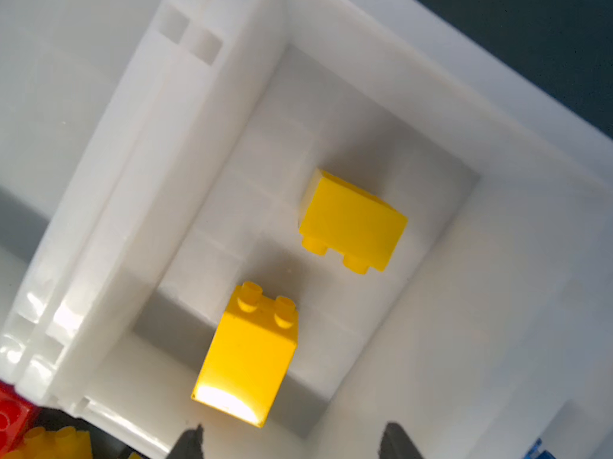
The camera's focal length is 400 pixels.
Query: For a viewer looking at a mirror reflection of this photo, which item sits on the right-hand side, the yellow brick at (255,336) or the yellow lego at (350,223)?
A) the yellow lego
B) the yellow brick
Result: B) the yellow brick
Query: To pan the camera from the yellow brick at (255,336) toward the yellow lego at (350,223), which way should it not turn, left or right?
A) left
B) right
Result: A) left
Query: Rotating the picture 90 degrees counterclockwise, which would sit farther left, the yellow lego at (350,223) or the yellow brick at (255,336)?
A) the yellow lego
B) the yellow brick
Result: A) the yellow lego
